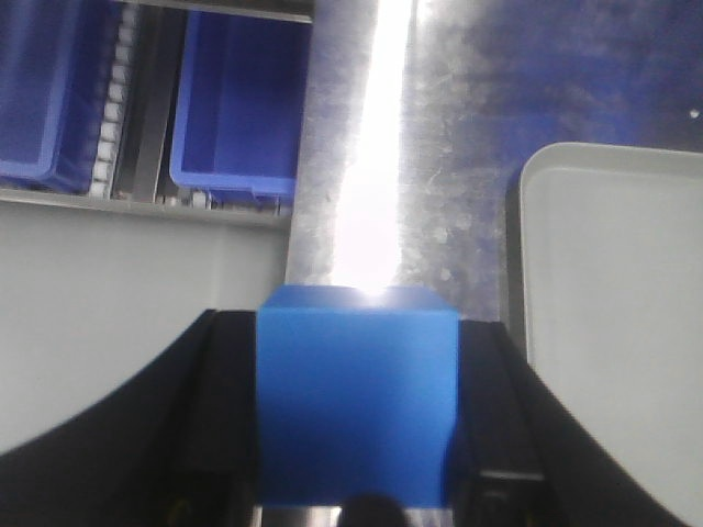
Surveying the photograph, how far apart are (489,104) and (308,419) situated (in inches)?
12.00

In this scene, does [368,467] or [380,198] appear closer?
[368,467]

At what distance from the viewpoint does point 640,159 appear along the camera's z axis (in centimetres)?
32.8

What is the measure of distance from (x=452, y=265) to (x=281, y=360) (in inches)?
9.43

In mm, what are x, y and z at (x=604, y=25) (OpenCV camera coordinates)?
(183, -150, 379)

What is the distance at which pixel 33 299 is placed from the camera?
99.2 centimetres

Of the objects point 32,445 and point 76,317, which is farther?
point 76,317

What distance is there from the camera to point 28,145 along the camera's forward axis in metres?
0.853

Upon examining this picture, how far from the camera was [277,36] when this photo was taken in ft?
3.290

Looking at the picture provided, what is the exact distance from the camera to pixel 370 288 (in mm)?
313

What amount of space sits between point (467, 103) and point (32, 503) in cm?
33.8

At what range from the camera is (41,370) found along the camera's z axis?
38.03 inches

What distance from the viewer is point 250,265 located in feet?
3.324

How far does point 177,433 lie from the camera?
8.1cm

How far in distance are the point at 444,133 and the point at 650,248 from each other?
0.456 feet

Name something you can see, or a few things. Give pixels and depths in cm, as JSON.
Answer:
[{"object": "blue block", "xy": [357, 405], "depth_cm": 9.2}, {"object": "glare-streaked tabletop", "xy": [363, 165], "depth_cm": 33.6}, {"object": "blue tub", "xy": [237, 99], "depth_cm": 95.8}, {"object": "tray", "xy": [615, 318], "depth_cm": 30.6}]

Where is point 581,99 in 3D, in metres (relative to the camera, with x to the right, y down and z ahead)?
(0.158, -0.093, 0.358)

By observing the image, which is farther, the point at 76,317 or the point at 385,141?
the point at 76,317
